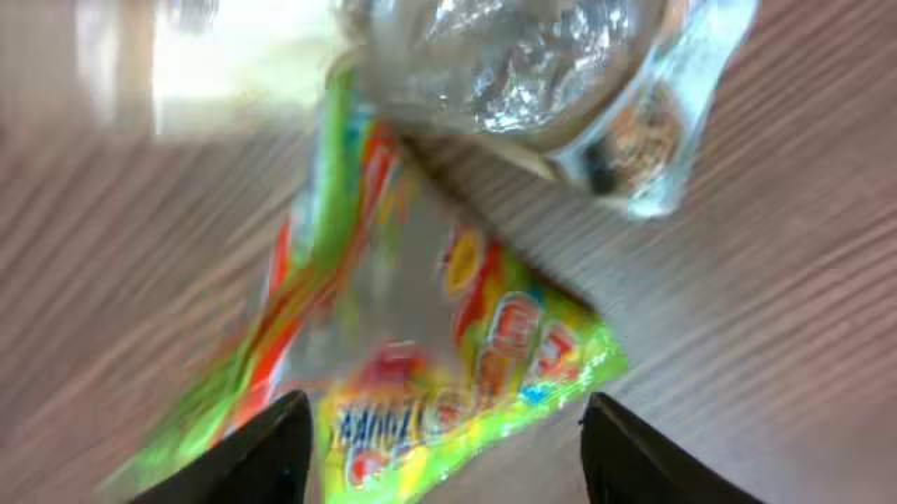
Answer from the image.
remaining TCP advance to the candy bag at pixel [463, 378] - 8.2 centimetres.
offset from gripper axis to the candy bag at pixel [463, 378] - Right 0.8 centimetres and down 6.0 centimetres.
